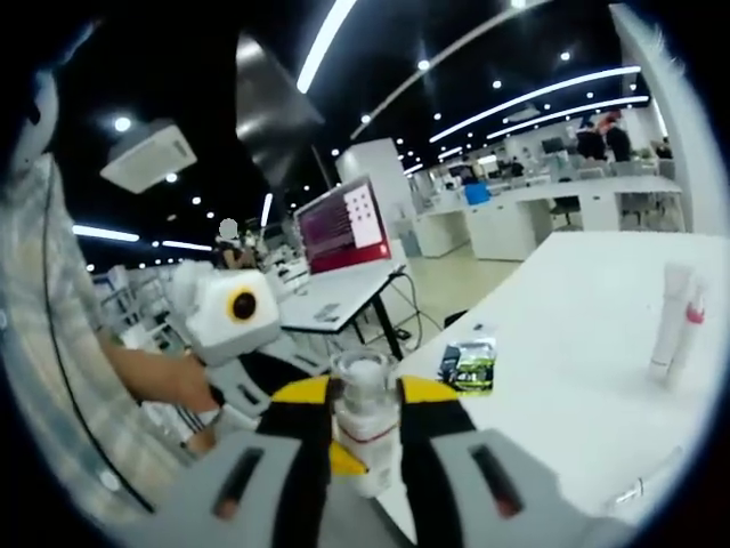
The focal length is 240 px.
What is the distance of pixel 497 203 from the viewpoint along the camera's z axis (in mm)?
2415

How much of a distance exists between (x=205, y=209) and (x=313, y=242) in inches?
191.80

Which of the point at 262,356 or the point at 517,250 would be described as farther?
the point at 517,250

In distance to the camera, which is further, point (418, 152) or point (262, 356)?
point (418, 152)

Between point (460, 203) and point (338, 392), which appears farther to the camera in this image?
point (460, 203)

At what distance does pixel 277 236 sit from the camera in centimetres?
471.0

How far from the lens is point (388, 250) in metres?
0.561

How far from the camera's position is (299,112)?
37.9 cm

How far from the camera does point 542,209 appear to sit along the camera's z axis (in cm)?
234.3

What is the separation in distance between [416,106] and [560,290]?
4.375 m

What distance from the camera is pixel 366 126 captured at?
3.836 m

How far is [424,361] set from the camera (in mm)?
477

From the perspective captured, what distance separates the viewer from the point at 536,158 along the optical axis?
13.685 feet

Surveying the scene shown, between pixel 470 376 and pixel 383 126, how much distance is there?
15.940ft

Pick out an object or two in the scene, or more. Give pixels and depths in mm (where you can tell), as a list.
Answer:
- sachet [470, 365]: 402 mm
- tubes [675, 320]

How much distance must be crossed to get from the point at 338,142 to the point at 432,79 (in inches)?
88.38

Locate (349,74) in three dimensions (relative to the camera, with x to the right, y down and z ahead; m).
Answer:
(-0.194, -2.429, 2.195)

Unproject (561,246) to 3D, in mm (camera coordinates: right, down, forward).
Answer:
(768, -103, 698)
